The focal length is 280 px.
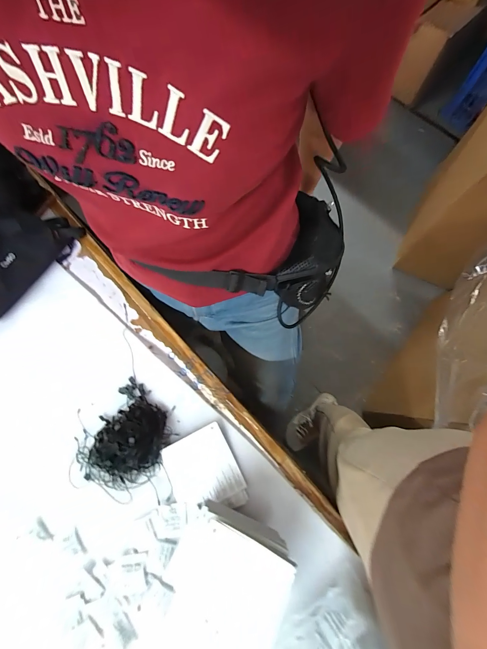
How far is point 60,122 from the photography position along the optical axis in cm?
19.5

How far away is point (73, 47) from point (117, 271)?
1.202ft

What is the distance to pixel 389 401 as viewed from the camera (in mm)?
1102

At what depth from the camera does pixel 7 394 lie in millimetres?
545

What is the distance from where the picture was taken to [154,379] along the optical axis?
0.442 metres

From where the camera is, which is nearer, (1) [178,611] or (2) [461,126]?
(1) [178,611]

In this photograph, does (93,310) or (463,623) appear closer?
(463,623)

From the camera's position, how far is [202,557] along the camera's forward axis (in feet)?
1.216

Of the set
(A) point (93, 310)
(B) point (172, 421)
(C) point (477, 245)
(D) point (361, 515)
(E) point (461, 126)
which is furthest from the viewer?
(E) point (461, 126)

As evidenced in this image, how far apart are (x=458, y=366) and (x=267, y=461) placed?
57.4cm

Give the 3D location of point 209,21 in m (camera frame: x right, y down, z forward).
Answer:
(-0.018, -0.159, 0.147)

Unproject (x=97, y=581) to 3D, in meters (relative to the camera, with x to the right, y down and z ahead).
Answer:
(-0.195, 0.345, 0.376)

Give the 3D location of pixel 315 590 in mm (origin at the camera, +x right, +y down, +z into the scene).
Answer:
(88, 323, 342)

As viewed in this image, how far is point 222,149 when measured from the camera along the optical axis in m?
0.194

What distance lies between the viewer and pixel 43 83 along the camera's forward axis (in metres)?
0.178

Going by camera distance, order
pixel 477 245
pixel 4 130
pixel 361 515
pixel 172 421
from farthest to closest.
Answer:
pixel 477 245, pixel 172 421, pixel 361 515, pixel 4 130

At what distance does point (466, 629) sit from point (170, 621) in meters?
0.363

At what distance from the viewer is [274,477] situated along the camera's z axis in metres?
0.406

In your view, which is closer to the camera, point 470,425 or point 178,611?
point 178,611

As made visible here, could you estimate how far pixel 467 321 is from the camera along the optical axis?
2.557 ft

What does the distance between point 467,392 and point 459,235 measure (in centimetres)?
61.1

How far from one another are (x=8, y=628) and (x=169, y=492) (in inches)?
9.87

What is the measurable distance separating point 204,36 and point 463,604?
35.0cm
